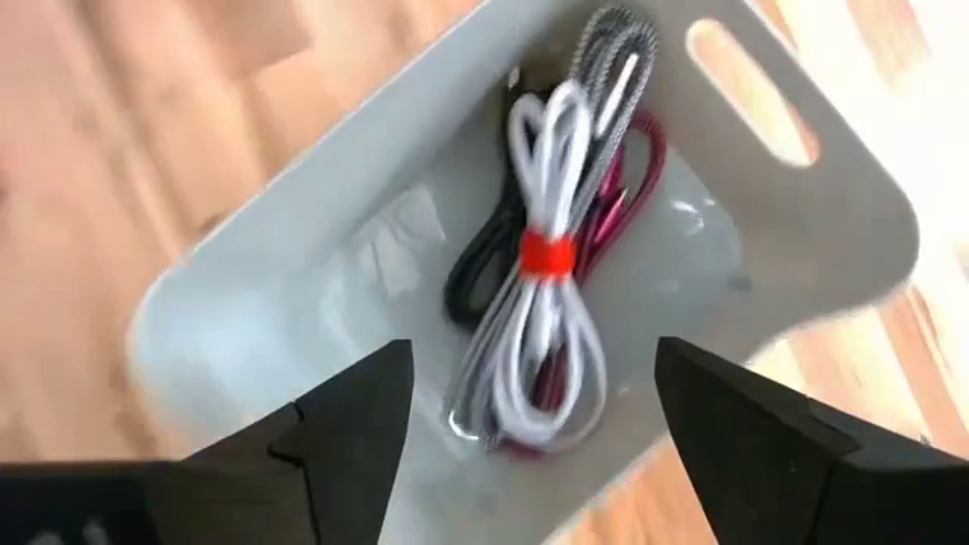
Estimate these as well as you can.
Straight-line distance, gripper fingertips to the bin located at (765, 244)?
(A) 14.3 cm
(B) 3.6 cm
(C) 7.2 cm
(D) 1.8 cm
A
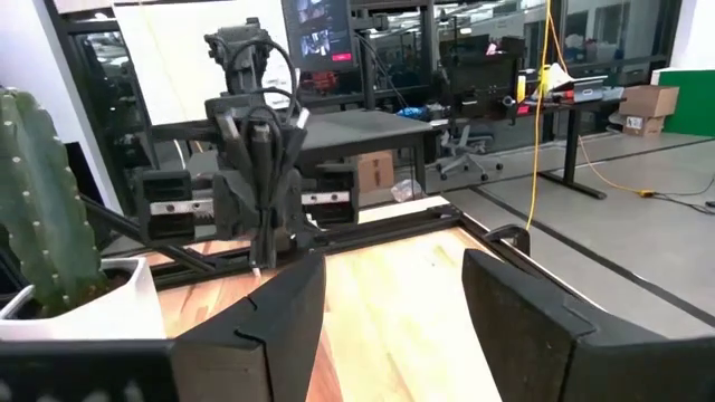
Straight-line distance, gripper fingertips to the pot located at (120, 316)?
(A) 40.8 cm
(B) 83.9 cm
A
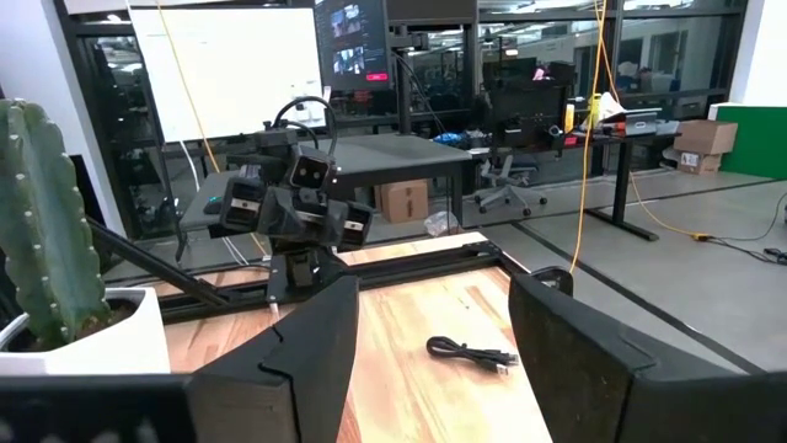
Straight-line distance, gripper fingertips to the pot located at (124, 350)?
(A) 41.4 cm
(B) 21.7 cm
A
